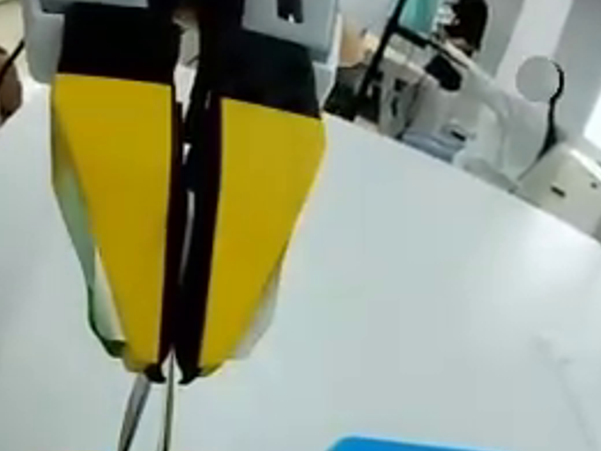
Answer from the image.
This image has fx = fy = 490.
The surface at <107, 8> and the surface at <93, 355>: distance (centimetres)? 19.3 cm
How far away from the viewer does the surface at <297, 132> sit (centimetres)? 9.6 cm
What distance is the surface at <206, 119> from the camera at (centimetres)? 9.5 cm
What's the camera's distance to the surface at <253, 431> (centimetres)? 23.9 cm
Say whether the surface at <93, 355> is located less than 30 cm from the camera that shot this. Yes
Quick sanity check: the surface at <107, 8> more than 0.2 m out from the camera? No
